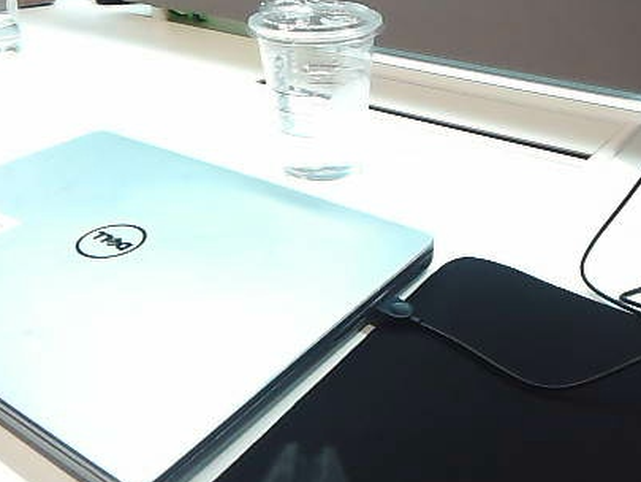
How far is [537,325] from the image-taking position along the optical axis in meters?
0.37

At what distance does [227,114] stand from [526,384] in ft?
1.43

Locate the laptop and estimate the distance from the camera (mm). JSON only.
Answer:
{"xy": [135, 279], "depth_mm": 406}

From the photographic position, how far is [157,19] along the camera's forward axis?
1.03 m

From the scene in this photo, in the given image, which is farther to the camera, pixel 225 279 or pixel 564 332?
pixel 225 279

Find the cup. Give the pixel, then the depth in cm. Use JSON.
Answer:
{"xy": [320, 91], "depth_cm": 49.7}

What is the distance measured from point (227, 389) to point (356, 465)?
0.07 meters

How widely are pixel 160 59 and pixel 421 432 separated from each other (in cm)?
65.4

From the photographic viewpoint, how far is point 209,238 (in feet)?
1.45

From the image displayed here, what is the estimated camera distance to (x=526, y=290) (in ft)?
1.31

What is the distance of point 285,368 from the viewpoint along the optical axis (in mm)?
336

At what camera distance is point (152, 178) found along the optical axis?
519 mm

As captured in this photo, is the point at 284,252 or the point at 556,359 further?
the point at 284,252

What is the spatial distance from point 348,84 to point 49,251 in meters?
0.22

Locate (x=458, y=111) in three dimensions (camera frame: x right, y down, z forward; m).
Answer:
(0.131, -0.122, 0.670)

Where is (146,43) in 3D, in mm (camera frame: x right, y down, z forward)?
(-219, -249, 916)

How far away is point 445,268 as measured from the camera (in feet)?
1.38

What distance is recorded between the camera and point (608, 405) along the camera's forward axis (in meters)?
0.32

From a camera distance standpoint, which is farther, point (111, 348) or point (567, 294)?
point (567, 294)
